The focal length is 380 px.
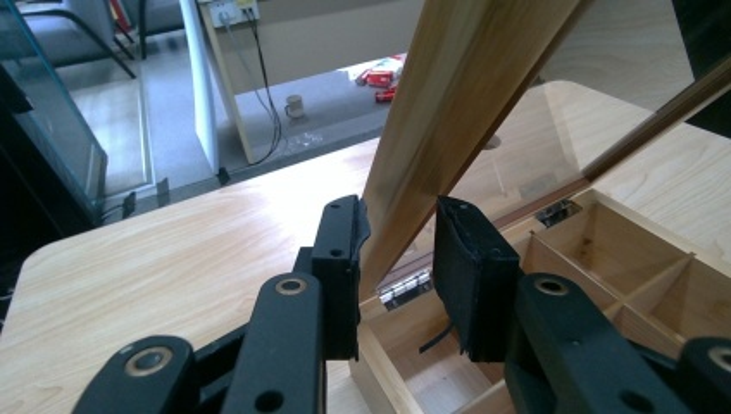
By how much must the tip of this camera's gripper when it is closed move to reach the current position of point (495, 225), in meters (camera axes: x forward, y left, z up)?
(0.157, -0.085, -0.006)

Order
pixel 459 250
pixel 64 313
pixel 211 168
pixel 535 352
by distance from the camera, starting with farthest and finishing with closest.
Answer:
pixel 211 168 → pixel 64 313 → pixel 459 250 → pixel 535 352

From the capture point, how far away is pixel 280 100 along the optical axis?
2.239m

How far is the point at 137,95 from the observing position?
245.8 centimetres

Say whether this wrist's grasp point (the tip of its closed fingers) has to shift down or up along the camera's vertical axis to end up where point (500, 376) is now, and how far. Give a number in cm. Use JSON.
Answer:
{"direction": "down", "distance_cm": 10.6}

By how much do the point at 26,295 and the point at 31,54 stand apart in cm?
145.3

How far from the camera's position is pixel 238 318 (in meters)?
0.318

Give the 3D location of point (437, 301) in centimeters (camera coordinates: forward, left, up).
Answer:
(25.0, -4.8, -6.3)

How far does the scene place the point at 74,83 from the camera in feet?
8.849

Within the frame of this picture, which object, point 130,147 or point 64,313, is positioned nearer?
point 64,313

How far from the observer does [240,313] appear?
0.322m

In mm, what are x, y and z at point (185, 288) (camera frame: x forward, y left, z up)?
(347, 168, -76)

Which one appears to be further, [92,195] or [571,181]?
[92,195]

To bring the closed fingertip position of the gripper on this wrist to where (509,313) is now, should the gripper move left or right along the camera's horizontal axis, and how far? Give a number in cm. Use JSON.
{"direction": "right", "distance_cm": 2.0}

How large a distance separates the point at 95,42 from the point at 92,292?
3019mm

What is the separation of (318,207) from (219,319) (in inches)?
6.27

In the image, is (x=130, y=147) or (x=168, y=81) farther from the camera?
(x=168, y=81)

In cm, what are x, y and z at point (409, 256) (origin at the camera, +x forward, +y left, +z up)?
(24.7, -2.9, -3.2)

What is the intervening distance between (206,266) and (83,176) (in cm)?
139.2

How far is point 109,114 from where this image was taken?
226.0 centimetres

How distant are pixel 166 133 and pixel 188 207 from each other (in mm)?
1853

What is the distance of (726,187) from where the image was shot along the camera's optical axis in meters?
0.401

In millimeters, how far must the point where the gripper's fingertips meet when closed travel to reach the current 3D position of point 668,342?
194

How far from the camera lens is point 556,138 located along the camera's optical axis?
0.290 meters

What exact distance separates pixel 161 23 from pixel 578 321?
3.680m

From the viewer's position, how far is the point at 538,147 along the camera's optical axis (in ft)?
0.936

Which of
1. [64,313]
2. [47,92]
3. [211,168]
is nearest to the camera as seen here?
[64,313]
